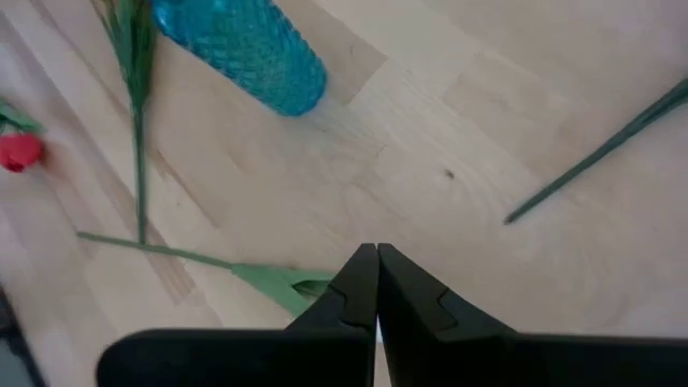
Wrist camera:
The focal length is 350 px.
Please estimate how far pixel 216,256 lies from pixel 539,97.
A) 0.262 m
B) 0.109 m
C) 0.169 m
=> A)
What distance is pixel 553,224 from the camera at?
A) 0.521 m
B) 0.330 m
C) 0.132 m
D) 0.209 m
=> D)
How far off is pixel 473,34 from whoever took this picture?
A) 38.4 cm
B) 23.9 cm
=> B)
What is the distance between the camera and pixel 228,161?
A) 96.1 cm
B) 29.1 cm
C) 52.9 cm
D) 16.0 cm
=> B)
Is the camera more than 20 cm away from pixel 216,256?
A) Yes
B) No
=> A)
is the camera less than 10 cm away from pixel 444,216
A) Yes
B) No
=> B)
